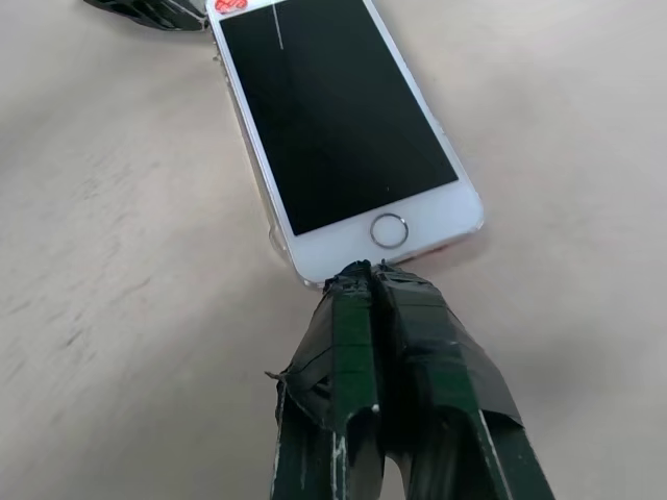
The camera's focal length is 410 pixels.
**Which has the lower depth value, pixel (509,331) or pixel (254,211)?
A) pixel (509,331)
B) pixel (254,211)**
A

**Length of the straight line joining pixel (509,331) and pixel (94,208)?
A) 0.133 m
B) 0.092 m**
A

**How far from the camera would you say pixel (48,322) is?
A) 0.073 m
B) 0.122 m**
B

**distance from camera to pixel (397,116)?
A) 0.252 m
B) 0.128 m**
B

